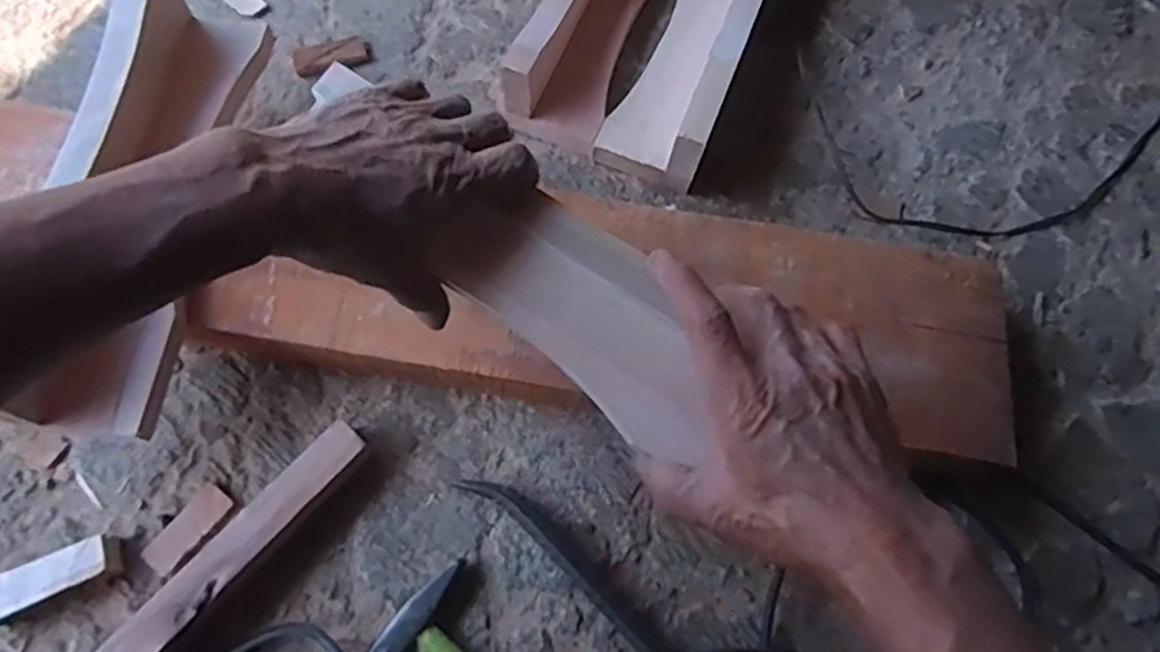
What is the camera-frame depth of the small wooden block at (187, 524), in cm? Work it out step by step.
Edges: (224, 491), (151, 569)
True size across the line of sight ≈ 7.4 cm
Size in the image = sqrt((224 - 151)^2 + (569 - 491)^2) = 107 px
Focal length ≈ 770 px
Distance = focal length * true size / size in the image = 770 * 7.4 / 107 = 53.3 cm
